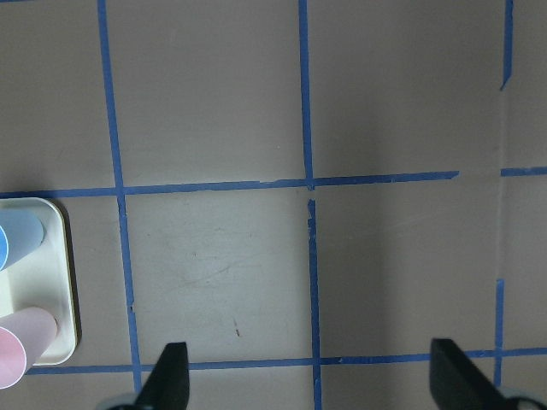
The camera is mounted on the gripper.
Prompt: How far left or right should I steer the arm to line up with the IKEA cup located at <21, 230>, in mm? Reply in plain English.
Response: For the IKEA cup located at <21, 230>: 308 mm to the left.

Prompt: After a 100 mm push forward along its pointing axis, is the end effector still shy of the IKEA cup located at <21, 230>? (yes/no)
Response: Yes.

